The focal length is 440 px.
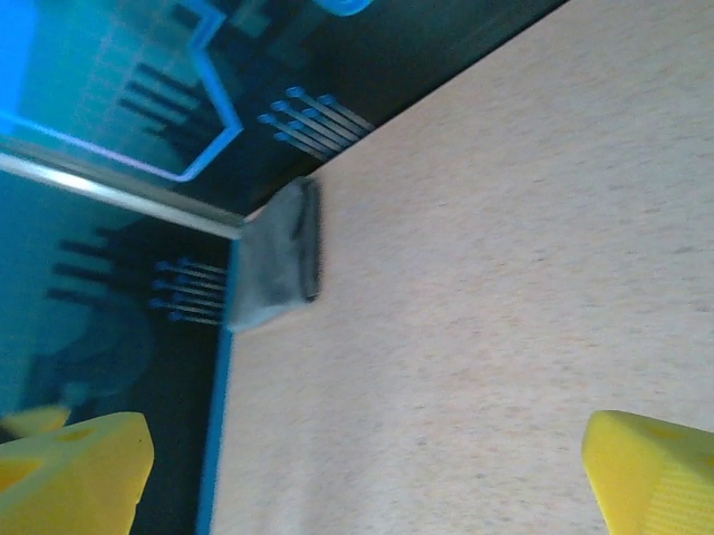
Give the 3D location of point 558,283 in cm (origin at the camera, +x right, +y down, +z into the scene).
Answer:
(17.0, 1.0, 37.0)

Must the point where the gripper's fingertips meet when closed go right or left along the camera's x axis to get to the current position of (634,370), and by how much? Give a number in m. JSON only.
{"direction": "right", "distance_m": 0.197}

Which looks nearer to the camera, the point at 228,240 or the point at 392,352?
the point at 392,352

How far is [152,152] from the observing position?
2.351ft

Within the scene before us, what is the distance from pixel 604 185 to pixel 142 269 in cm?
75.9

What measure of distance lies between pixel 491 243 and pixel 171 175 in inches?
23.70

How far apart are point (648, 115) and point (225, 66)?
1.512ft

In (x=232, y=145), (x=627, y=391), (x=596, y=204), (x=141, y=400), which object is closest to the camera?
(x=627, y=391)

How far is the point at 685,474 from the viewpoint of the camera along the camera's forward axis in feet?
0.214

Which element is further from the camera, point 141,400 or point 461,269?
point 141,400

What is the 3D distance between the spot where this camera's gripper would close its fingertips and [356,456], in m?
0.445

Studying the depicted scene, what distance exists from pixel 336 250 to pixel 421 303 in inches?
7.58

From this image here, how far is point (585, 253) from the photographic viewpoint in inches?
14.15

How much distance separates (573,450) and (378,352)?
0.777ft

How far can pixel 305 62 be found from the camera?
0.530 m

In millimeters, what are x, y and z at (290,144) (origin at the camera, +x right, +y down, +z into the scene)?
(-107, -200, 684)

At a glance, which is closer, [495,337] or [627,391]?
[627,391]

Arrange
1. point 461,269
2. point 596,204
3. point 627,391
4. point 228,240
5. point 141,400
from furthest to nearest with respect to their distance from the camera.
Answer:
1. point 228,240
2. point 141,400
3. point 461,269
4. point 596,204
5. point 627,391

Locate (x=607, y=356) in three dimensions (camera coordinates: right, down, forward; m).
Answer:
(0.188, 0.064, 0.328)

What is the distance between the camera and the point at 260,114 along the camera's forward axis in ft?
2.035

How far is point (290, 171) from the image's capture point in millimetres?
752

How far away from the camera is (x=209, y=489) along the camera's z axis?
2.532 ft

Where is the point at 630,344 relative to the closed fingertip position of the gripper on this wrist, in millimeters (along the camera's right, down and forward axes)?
(199, 19, 225)

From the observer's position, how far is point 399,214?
547mm

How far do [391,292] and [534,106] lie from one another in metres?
0.252

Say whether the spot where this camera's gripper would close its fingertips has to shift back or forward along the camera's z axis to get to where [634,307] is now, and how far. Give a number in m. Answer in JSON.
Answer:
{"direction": "forward", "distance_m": 0.230}

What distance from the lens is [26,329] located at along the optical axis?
0.674m
